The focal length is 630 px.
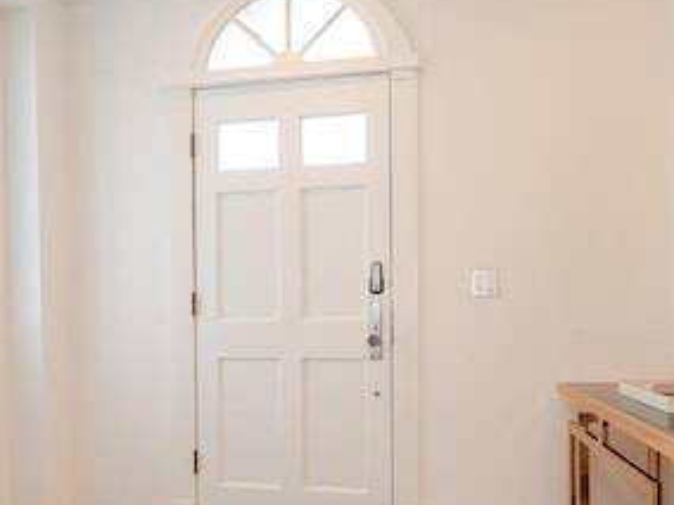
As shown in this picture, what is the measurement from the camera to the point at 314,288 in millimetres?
2871

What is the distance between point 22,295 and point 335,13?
193 cm

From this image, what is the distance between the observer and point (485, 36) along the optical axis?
285 centimetres

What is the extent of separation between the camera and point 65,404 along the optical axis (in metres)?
2.94

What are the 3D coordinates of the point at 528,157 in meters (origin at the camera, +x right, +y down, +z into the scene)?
(0.80, -0.39, 2.78)

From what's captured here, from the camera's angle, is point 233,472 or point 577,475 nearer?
point 577,475

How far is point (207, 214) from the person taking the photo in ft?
9.72

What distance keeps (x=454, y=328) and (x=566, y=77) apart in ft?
3.77

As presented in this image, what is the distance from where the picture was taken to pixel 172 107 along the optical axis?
119 inches

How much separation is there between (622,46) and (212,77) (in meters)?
1.76

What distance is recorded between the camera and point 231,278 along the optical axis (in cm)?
294

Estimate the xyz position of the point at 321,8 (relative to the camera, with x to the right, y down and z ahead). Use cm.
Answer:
(-8, -109, 299)

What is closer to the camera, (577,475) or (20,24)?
(577,475)

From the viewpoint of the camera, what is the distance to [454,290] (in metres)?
2.77

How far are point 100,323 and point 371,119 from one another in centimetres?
162

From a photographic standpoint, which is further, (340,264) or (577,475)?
(340,264)

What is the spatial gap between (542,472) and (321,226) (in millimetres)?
1438

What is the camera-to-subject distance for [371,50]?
9.56 ft

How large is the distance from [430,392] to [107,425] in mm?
1569

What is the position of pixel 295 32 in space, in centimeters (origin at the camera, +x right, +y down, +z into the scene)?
(-20, -99, 299)

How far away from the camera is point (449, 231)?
2803 millimetres
